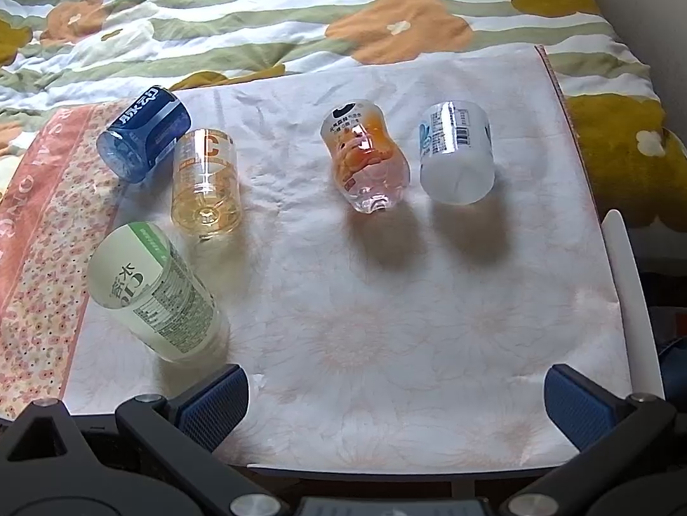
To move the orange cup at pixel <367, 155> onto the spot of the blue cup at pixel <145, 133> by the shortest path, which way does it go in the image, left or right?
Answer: Left
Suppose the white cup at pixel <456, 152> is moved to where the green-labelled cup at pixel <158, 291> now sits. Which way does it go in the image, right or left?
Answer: Left
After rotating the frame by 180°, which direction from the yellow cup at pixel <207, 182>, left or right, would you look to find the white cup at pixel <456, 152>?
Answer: Left
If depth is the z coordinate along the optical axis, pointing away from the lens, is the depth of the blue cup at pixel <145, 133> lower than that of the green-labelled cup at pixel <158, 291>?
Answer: No
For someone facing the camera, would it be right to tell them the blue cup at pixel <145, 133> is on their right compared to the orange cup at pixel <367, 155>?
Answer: Yes
